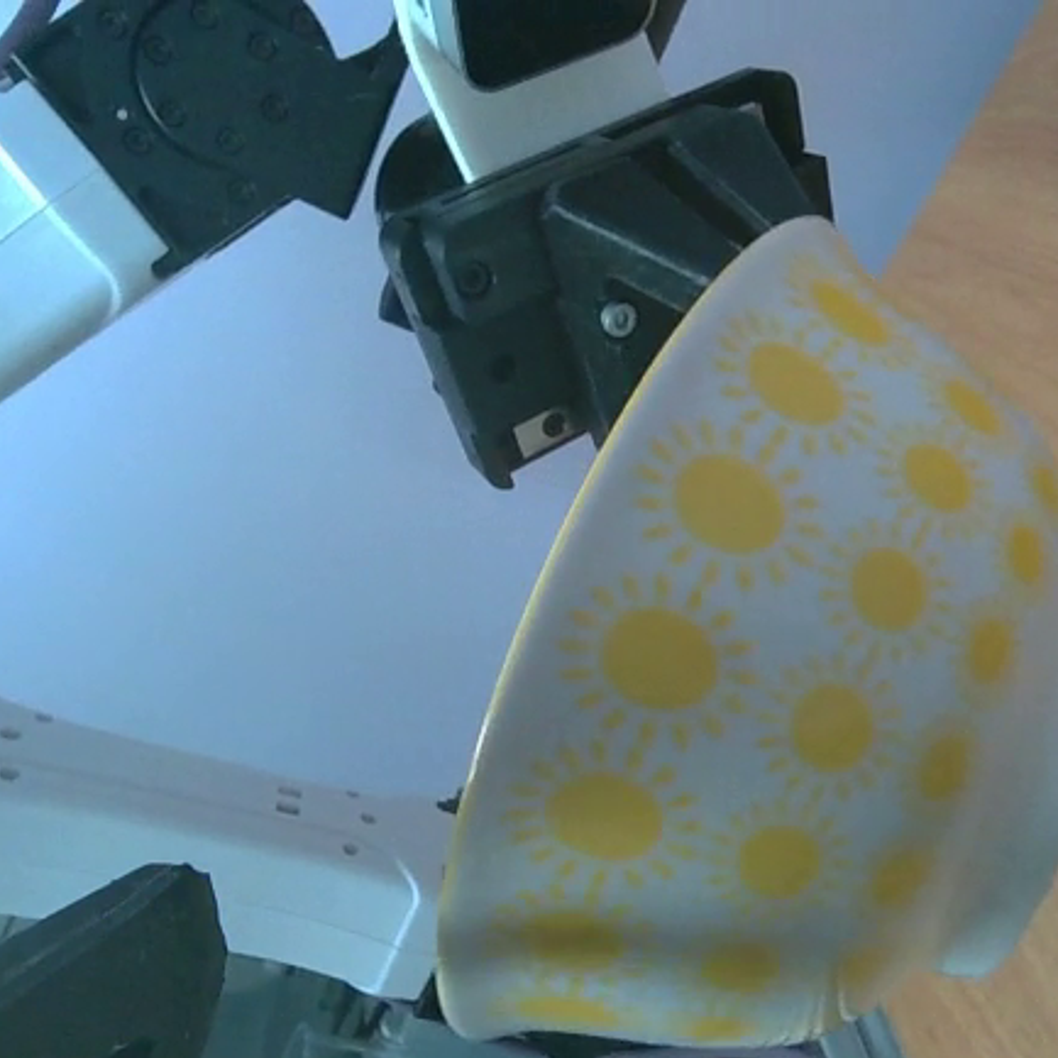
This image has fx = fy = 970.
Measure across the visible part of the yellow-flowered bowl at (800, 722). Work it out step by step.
Real size ≈ 8.2 cm
Opposite edges: (654, 1042), (962, 364)
Size in the image = √((962 - 654)² + (1042 - 364)²) = 745 px
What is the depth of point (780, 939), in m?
0.097
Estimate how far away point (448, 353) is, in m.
0.202
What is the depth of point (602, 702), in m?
0.088
